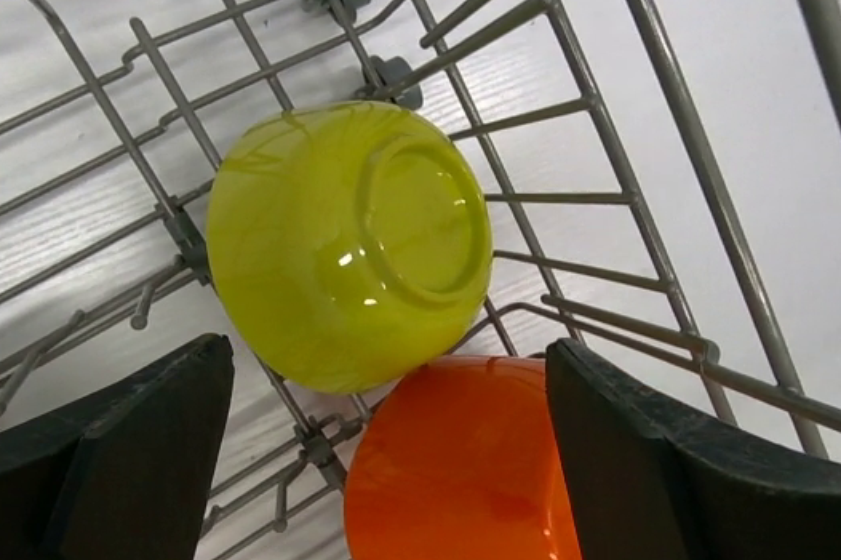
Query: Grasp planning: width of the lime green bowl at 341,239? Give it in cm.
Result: 9.5 centimeters
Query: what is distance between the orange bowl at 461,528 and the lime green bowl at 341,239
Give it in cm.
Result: 9.9 centimeters
